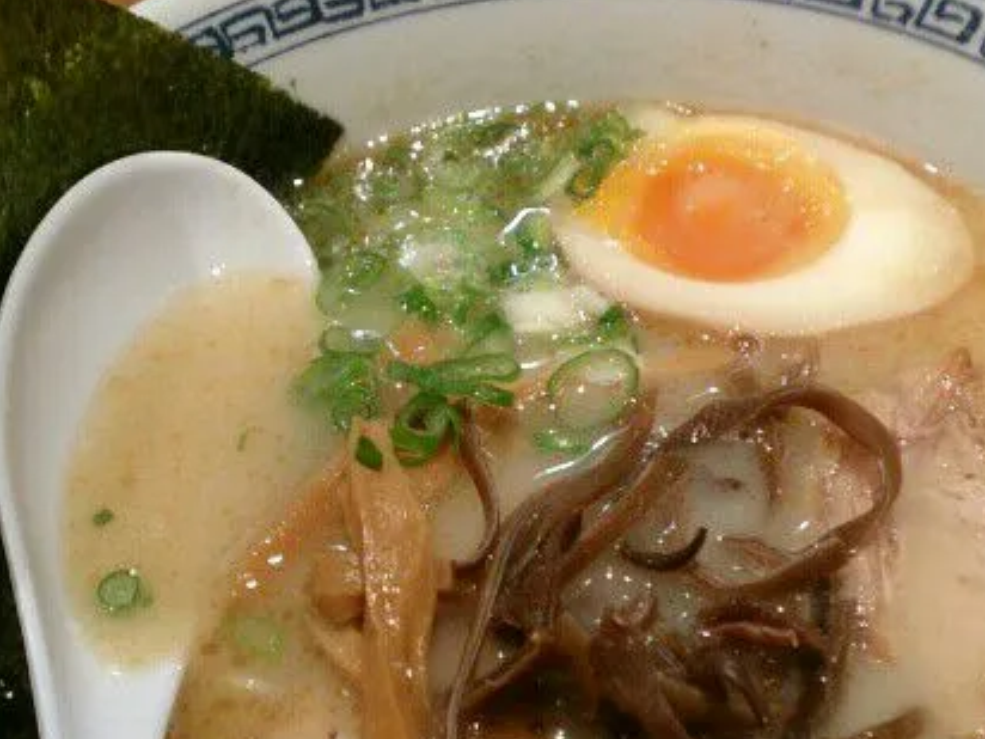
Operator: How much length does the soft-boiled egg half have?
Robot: Approximately 0.062m.
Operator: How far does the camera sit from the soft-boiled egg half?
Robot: About 0.317m from the camera.
